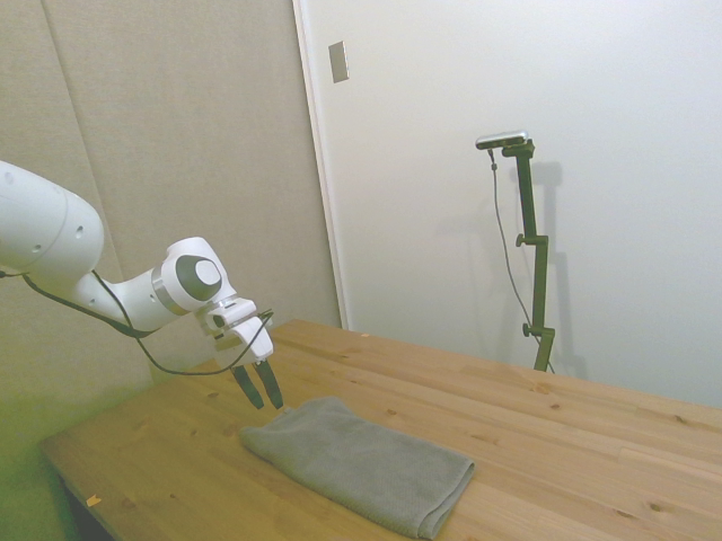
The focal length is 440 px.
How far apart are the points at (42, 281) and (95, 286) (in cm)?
12.0
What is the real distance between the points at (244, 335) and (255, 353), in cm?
3.7
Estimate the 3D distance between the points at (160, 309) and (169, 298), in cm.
2.8
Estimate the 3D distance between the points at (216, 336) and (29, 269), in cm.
35.4
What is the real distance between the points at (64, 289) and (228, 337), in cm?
29.4
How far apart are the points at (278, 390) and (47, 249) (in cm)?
44.8
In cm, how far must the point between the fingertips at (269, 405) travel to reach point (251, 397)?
4.8
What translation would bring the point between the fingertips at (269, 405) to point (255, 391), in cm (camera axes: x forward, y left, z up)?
3.2, 3.4, 1.7
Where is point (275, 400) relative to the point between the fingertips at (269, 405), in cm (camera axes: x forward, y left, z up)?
-4.1, -2.1, 2.1
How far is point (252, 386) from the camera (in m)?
0.885
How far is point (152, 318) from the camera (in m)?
0.726
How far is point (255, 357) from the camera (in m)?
0.769
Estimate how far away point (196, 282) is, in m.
0.718
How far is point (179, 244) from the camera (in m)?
0.794
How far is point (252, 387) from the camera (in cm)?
88.4
